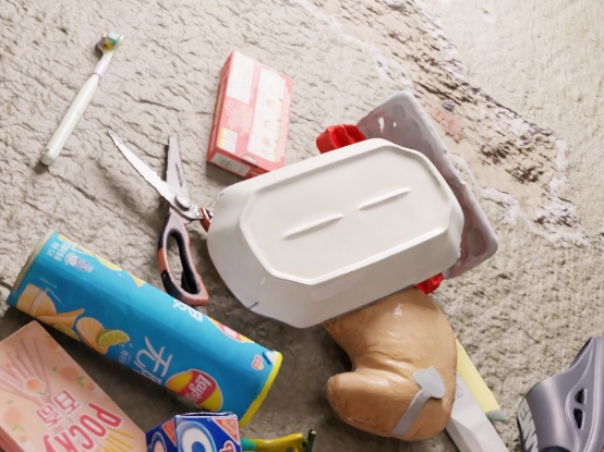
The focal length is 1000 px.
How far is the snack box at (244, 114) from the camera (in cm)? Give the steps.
Edge pixels: (259, 62), (239, 176)
True span parallel to the image plane ≈ 12.2 cm
Apparent span = √((259 - 239)² + (176 - 62)²) = 116 px
Distance = focal length · true span / apparent span = 1000 · 12.2 / 116 = 105.2 cm
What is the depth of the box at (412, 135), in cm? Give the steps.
Edge pixels: (363, 116), (459, 275)
True span parallel to the image plane ≈ 19.3 cm
Apparent span = √((459 - 363)² + (275 - 116)²) = 186 px
Distance = focal length · true span / apparent span = 1000 · 19.3 / 186 = 103.8 cm
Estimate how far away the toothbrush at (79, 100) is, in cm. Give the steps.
Edge pixels: (115, 32), (46, 165)
True span parallel to the image plane ≈ 14.1 cm
Apparent span = √((115 - 46)² + (165 - 32)²) = 150 px
Distance = focal length · true span / apparent span = 1000 · 14.1 / 150 = 94.0 cm
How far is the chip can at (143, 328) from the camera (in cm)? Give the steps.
Edge pixels: (24, 265), (267, 395)
True span parallel to the image plane ≈ 22.2 cm
Apparent span = √((267 - 24)² + (395 - 265)²) = 276 px
Distance = focal length · true span / apparent span = 1000 · 22.2 / 276 = 80.4 cm
